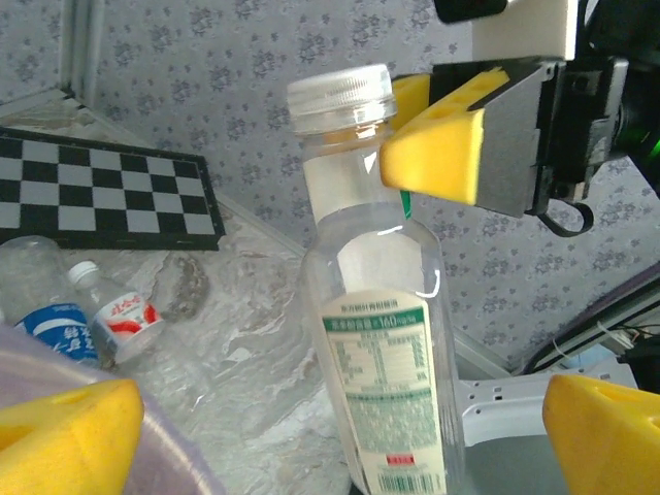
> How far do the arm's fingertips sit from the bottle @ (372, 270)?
0.07 meters
